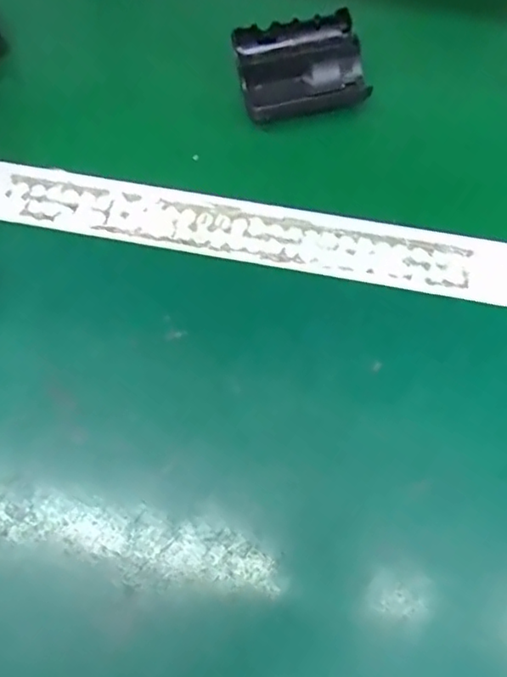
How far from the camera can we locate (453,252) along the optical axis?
1.160 feet

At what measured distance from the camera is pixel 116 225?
377 millimetres

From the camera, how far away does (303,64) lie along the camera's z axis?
391 mm

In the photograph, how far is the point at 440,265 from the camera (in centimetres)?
35.1

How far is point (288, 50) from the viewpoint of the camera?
39.6 centimetres

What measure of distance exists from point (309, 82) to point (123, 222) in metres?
0.152

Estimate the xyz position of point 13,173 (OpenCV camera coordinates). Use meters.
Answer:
(-0.153, -0.105, 0.390)

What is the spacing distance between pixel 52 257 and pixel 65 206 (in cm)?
3.7

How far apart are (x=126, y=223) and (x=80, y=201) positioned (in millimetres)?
33

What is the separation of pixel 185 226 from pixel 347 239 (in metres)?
0.100

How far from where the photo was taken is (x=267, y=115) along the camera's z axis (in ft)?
1.248

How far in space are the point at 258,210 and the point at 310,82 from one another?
95mm

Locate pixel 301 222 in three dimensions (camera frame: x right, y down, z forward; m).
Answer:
(0.030, -0.071, 0.368)

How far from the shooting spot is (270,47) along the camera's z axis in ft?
1.304

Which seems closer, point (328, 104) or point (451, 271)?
point (451, 271)

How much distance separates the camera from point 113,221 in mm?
377

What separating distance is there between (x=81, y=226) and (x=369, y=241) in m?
0.178

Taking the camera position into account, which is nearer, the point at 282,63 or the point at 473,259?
the point at 473,259

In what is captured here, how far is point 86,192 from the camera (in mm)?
384

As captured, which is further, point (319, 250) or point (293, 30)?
point (293, 30)

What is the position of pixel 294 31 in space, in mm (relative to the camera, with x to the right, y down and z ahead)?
(27, -202, 398)
